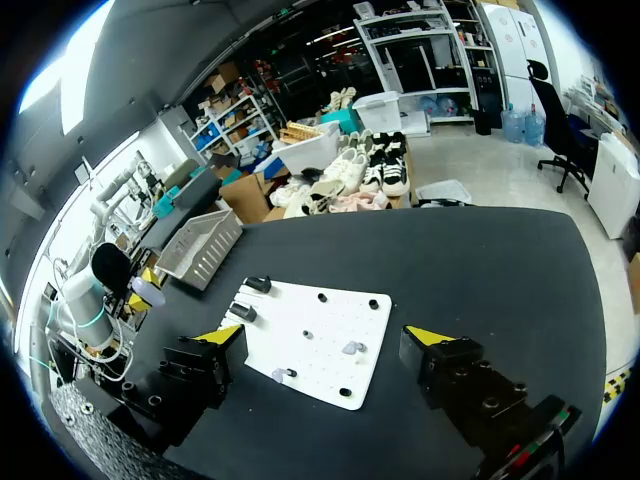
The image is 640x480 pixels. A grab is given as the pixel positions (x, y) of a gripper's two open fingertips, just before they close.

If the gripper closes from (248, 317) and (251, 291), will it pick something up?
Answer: No

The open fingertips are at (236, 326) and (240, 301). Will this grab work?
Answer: Yes

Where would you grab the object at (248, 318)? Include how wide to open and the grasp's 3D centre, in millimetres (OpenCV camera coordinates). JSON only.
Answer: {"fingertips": [[242, 332], [252, 299]], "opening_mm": 66, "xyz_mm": [-137, 114, 345]}

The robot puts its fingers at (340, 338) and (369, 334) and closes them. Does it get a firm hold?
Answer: No

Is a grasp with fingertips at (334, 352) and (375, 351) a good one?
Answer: Yes

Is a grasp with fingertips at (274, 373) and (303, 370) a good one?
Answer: Yes

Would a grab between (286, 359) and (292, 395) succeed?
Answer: Yes

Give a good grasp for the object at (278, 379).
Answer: [[275, 390], [302, 361]]

